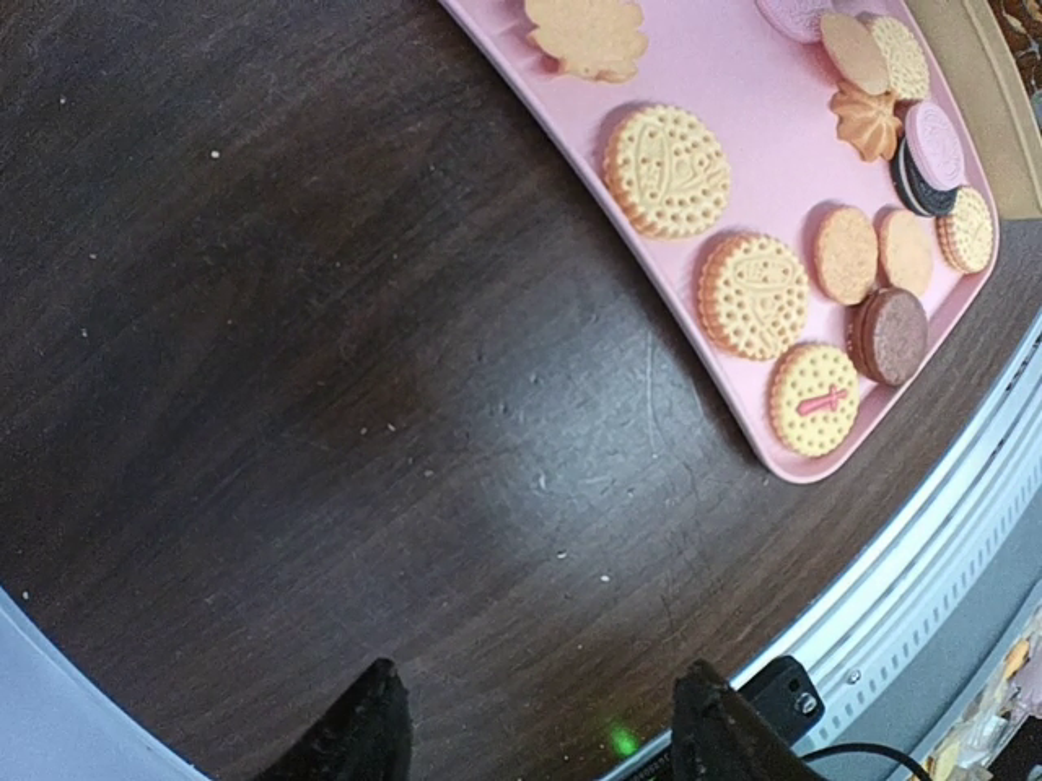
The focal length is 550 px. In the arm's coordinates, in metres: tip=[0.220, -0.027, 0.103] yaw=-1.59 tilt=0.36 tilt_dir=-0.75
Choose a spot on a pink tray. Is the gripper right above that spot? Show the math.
Pink tray: pixel (718, 64)
Going straight down, the gripper lands at: (473, 513)
Offset right in the picture ≈ 0.095 m
Offset up in the picture ≈ 0.171 m
Picture right, in the arm's axes = (cos(yaw), sin(yaw)) = (cos(-1.59), sin(-1.59)) = (-0.019, -1.000)
Picture up, in the arm's axes = (-sin(yaw), cos(yaw)) = (1.000, -0.019)
Move = offset right × picture right + offset up × picture up = 0.095 × (-0.019, -1.000) + 0.171 × (1.000, -0.019) = (0.169, -0.098) m
Target = tip + move = (0.220, -0.027) + (0.169, -0.098) = (0.389, -0.125) m
Length of the move = √(0.169² + (-0.098)²) = 0.195 m
Lined up (within 0.02 m)? 0.195 ≥ 0.02, so no
